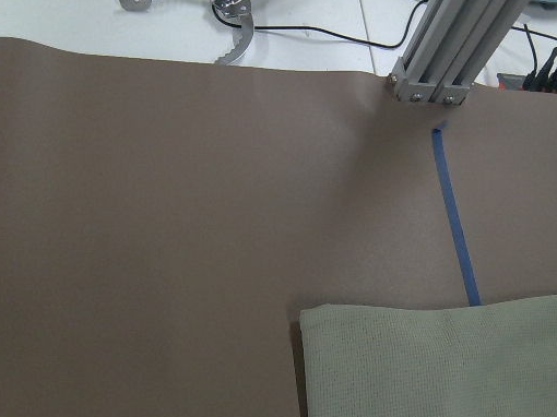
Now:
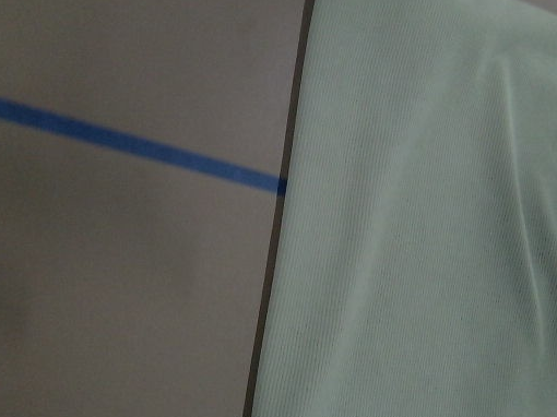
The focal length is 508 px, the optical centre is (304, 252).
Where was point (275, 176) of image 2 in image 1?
out of view
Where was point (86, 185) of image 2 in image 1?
out of view
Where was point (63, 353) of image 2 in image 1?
out of view
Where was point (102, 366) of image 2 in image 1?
out of view
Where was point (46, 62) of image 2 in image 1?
out of view
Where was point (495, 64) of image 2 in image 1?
[490, 380]
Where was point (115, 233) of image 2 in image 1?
out of view
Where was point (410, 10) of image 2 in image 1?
[394, 371]
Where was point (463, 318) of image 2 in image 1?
out of view
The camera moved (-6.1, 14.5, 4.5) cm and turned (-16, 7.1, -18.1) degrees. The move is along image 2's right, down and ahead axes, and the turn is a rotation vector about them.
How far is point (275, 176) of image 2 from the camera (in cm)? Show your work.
Same point in image 1: out of view, so can't triangulate
Depth ≈ 27.4 cm
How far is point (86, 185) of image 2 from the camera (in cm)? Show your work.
Same point in image 1: out of view, so can't triangulate
Depth ≈ 23.5 cm
